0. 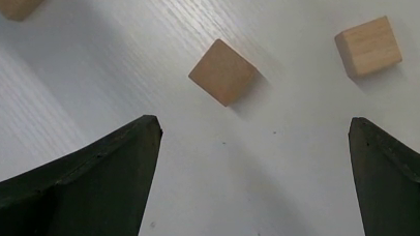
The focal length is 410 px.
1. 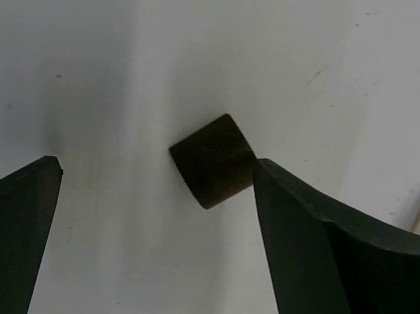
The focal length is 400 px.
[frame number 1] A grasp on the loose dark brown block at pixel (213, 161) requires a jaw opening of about 1.2 in.
